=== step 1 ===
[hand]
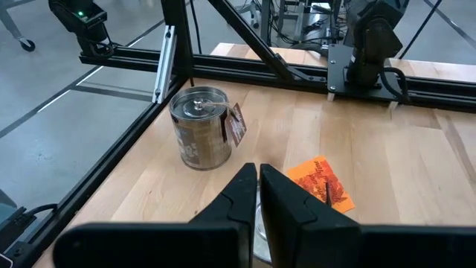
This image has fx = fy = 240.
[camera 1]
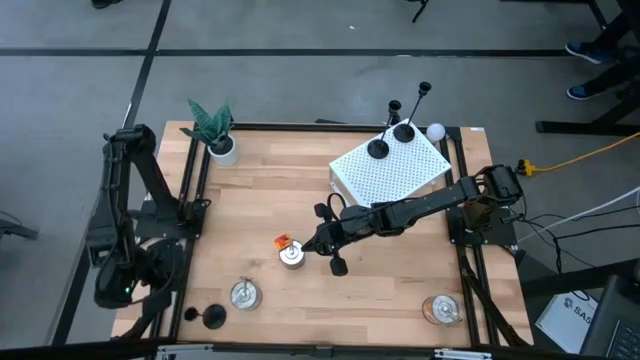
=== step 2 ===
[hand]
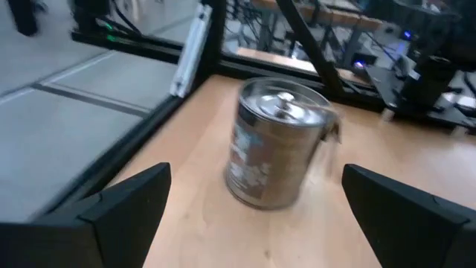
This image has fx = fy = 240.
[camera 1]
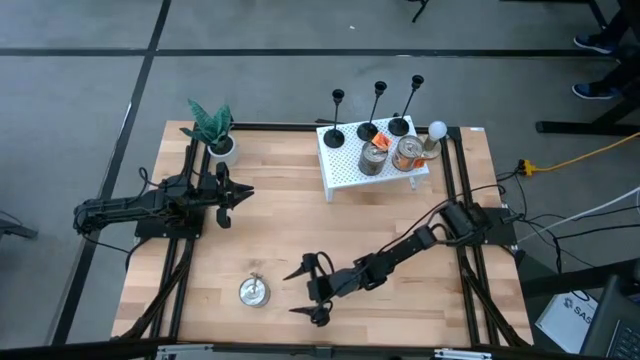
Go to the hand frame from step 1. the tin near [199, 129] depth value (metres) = 0.290
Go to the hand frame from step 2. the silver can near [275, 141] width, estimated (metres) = 0.066
